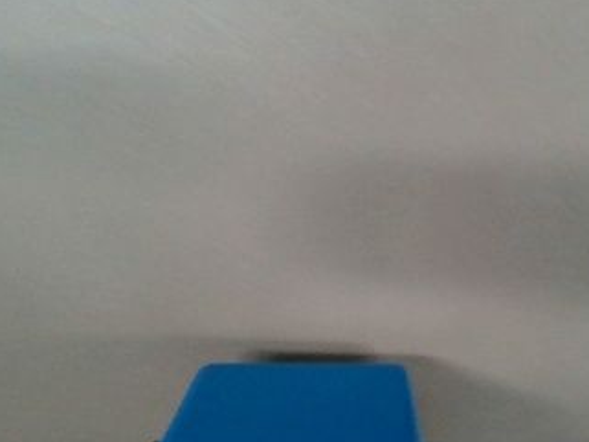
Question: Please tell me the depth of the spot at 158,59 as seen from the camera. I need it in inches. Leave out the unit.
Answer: 6.8

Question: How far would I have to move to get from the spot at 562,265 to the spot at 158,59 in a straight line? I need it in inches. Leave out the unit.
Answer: 4.3

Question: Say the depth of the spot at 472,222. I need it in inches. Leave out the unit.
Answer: 6.6

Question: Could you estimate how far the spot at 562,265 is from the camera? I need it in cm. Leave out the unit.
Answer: 16.6

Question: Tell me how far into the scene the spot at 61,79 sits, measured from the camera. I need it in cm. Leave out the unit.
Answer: 17.9

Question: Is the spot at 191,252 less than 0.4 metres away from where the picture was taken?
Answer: Yep.

